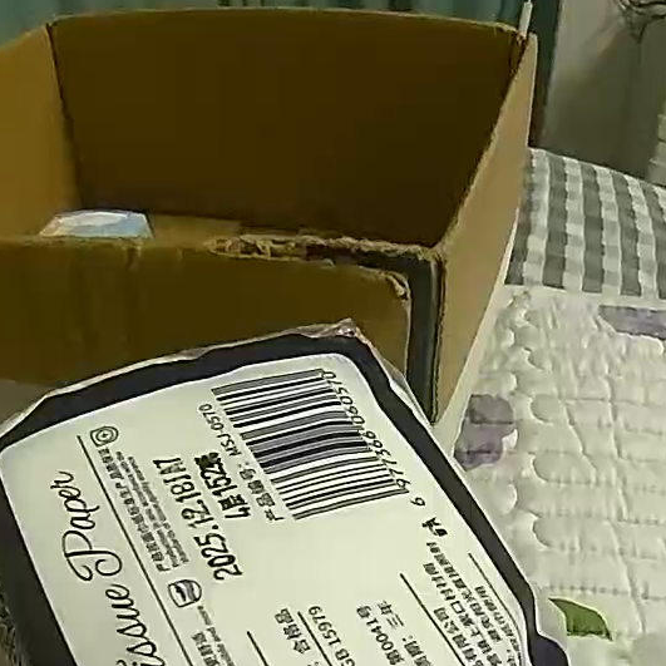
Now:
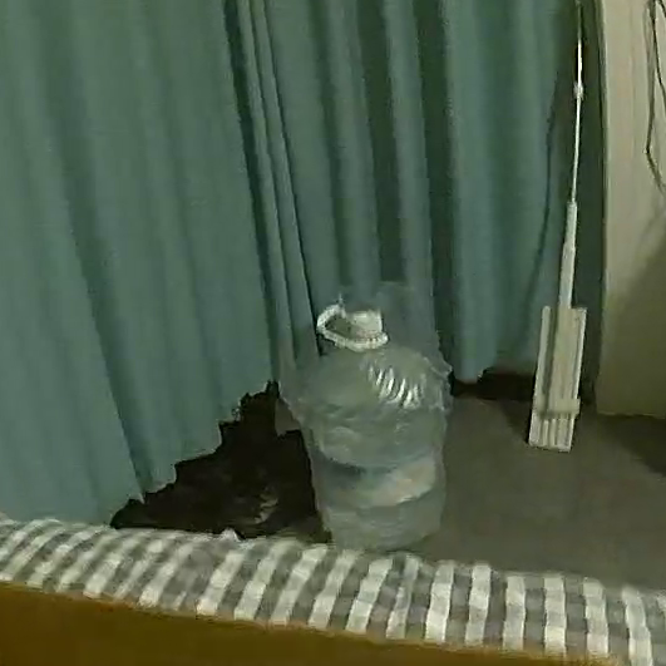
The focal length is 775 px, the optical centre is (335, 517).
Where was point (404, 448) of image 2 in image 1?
hidden
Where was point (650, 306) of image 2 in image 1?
[593, 98]
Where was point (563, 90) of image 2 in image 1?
out of view
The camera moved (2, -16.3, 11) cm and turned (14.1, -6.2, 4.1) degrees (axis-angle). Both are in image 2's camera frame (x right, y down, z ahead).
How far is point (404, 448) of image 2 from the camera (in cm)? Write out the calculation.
In image 1: hidden, so can't triangulate
Depth ~ 146.8 cm
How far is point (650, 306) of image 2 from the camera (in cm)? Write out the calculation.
In image 1: (593, 98)
Lens distortion: too large to triangulate
Depth ~ 177.9 cm
